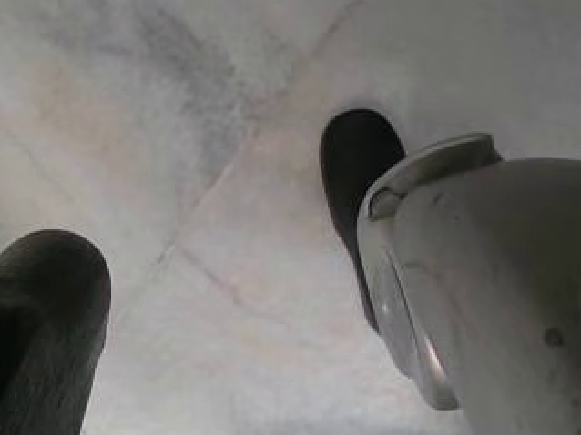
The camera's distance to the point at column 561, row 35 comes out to 56.8 cm.
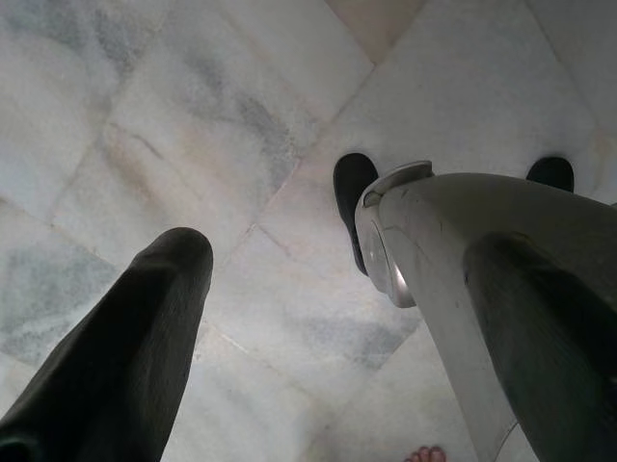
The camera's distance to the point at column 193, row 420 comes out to 66.7 cm.
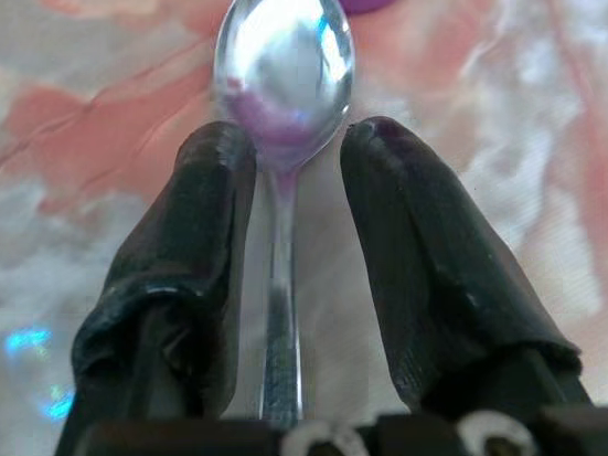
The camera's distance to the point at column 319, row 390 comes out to 9.8 cm.
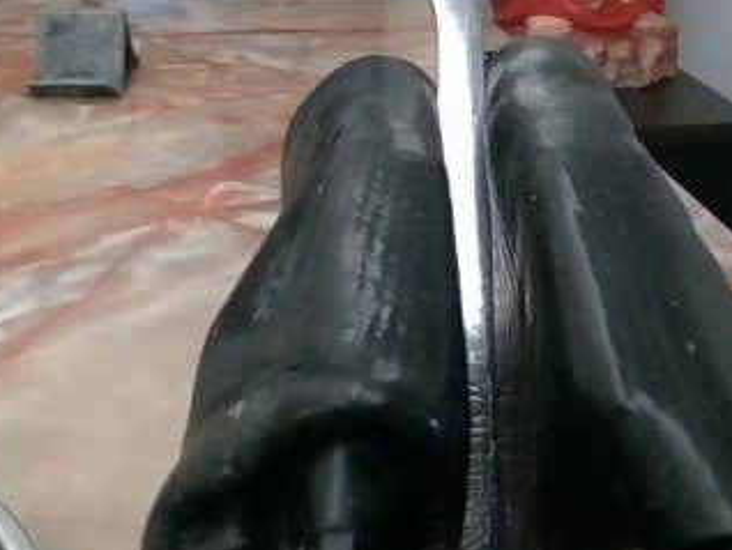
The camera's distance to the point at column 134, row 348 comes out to 37.3 cm.
